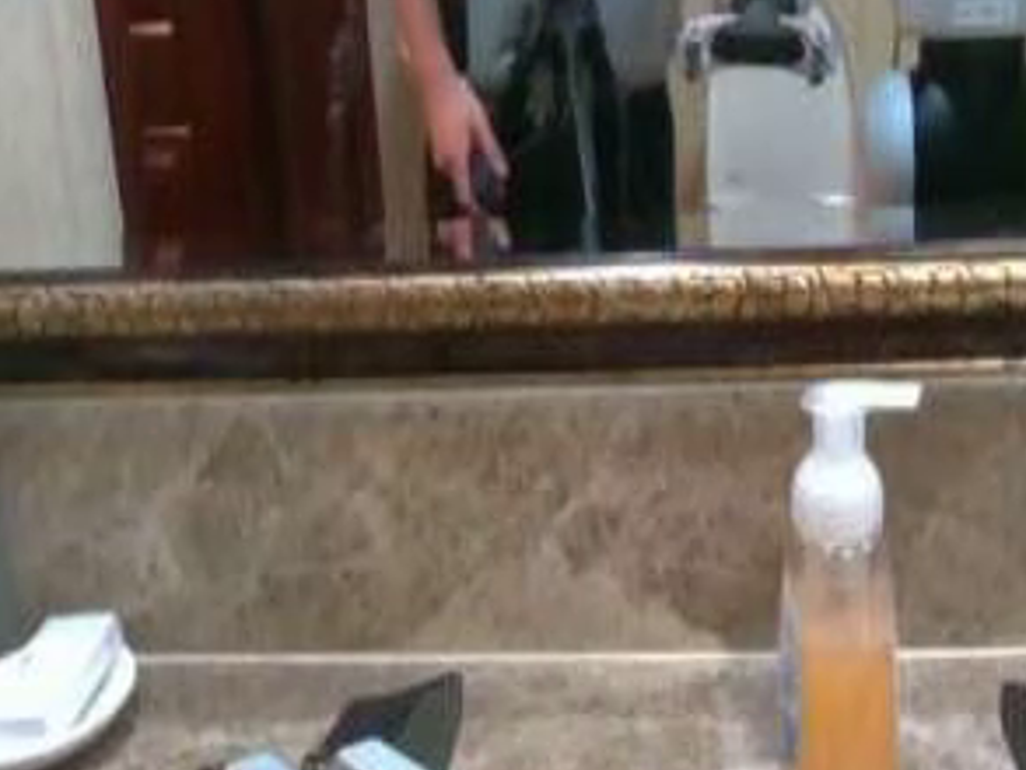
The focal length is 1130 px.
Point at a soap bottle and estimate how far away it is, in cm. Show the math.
Pixel: (838, 600)
Edges: (781, 607), (893, 613)
Size in pixels = √((893 - 781)² + (613 - 607)²) = 112 px
Actual size ≈ 4.1 cm
Depth = focal length × actual size / size in pixels = 1130 × 4.1 / 112 = 41.4 cm
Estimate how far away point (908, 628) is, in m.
0.51
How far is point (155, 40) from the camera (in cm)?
152.3
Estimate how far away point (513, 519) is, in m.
0.52
